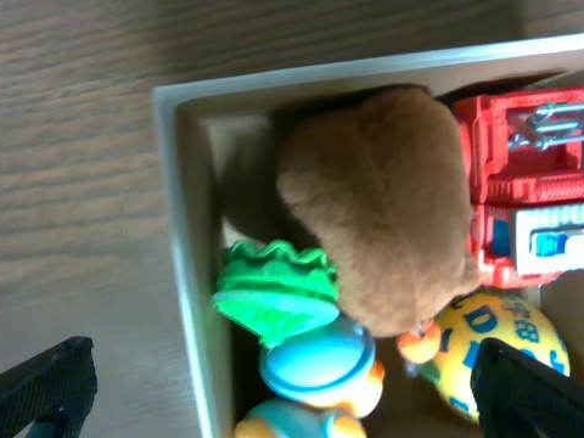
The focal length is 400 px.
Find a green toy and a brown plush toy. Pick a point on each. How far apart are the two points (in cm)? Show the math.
Green toy: pixel (276, 296), depth ~ 14.3 cm
Brown plush toy: pixel (374, 189), depth ~ 14.4 cm
Gap across the image ~ 5.2 cm
Depth gap = 14.4 - 14.3 = 0.1 cm
Distance = sqrt(gap across the image**2 + depth gap**2) = sqrt(5.2**2 + 0.1**2) = 5.2 cm
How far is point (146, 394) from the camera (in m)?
0.237
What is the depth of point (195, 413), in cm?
23.9
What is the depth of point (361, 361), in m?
0.175
